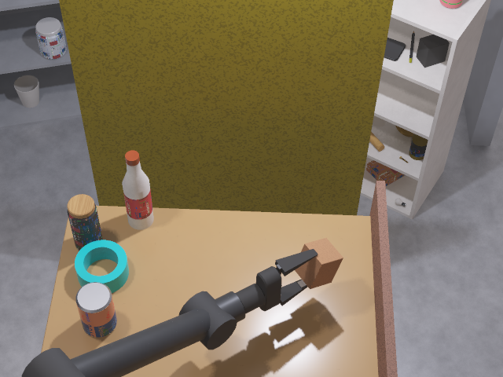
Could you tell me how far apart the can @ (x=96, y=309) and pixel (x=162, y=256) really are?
Approx. 0.26m
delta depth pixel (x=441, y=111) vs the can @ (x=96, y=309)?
Approx. 0.75m
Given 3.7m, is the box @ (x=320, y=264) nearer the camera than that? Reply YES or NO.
YES
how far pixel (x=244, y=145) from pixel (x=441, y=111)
Approx. 0.61m
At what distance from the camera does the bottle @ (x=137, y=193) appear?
Approx. 2.03m
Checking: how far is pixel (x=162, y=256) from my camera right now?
Approx. 2.10m
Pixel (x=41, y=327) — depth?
Approx. 2.75m
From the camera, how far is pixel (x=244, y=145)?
Approx. 2.39m
